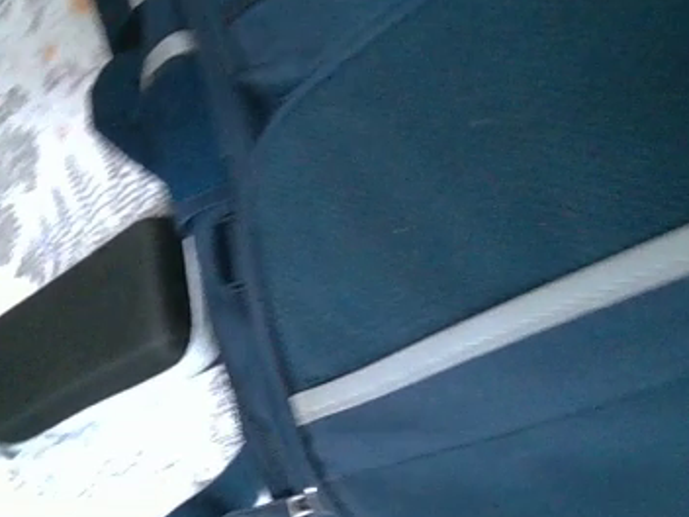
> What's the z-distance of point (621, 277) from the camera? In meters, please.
0.173 m
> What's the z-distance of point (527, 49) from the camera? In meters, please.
0.203 m
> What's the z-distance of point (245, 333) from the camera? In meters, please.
0.280 m
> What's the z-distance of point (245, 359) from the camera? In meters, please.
0.278 m
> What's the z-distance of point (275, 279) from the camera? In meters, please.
0.244 m
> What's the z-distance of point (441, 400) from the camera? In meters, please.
0.196 m
